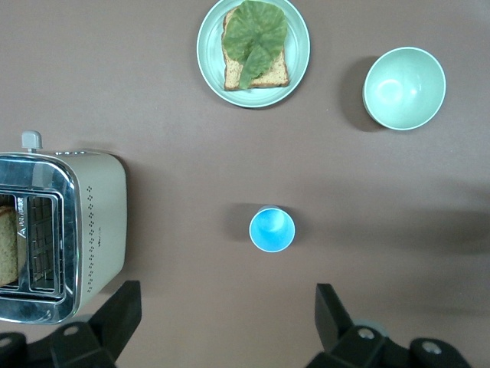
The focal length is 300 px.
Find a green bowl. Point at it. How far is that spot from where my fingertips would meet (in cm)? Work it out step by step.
Where the fingertips would meet: pixel (228, 299), depth ≈ 16.4 cm
Green bowl: pixel (403, 91), depth ≈ 53.5 cm
Forward = object depth − fingertip depth = 53.5 − 16.4 = 37.1 cm
Right of the fingertips ≈ 29.4 cm
Down from the fingertips ≈ -23.6 cm
Straight-line distance = √(forward² + right² + down²) = √(37.1² + 29.4² + (-23.6)²) = 52.9 cm
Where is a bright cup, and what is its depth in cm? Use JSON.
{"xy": [271, 230], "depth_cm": 58.0}
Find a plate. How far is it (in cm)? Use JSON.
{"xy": [296, 44], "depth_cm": 53.1}
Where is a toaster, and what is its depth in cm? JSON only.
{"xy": [65, 199], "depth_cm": 40.6}
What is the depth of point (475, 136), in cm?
55.3
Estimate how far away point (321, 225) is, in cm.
58.5
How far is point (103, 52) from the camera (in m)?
0.550
